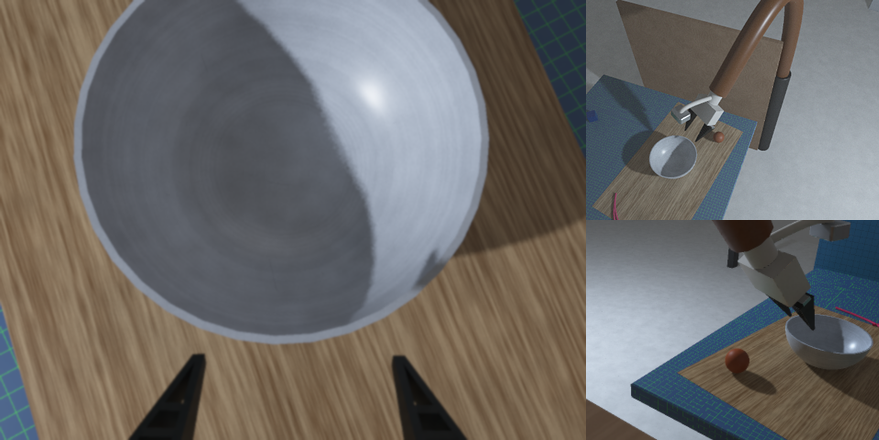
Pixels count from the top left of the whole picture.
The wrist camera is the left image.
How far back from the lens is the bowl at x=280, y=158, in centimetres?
Estimated at 23.7 cm.
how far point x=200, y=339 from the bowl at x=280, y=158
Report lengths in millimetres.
I get 99 mm.
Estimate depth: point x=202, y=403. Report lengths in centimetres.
Point x=202, y=403 sits about 22.6 cm away.
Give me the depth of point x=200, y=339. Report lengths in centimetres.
Its depth is about 23.0 cm.
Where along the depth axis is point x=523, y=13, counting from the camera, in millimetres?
That's 254 mm.
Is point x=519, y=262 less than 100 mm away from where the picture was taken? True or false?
False
